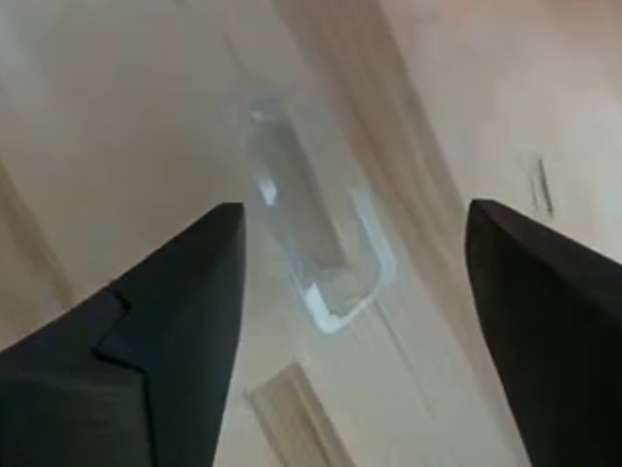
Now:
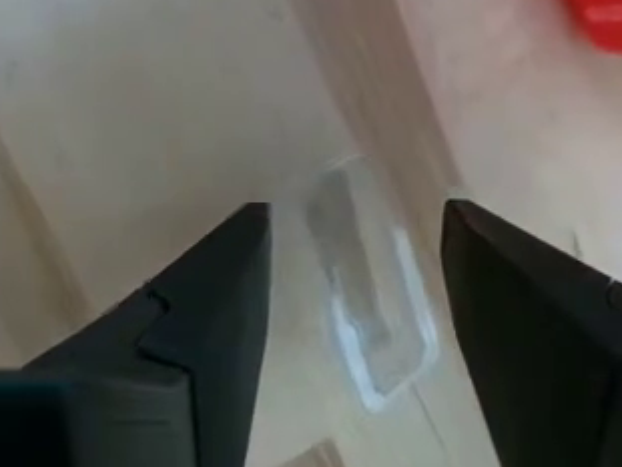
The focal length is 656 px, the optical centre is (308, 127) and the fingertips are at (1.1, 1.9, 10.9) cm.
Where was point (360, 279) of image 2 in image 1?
[311, 207]
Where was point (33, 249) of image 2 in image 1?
out of view
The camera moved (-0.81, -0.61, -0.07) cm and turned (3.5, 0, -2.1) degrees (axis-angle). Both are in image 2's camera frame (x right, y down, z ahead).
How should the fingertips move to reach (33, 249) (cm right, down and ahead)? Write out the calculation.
Same point in image 1: out of view, so can't triangulate
Depth by eye ≈ 10.3 cm
Right of the camera = (x − centre x) × depth / focal length = (33 − 308) × 10.3 / 656 = -4.3 cm
Down from the camera = (y − centre y) × depth / focal length = (249 − 127) × 10.3 / 656 = 1.9 cm
From the fingertips = (right, down, depth) − fingertips = (-4.3, 1.9, 10.3) − (1.1, 1.9, 10.9) = (-5.4, 0.0, -0.6) cm
Between the fingers? no
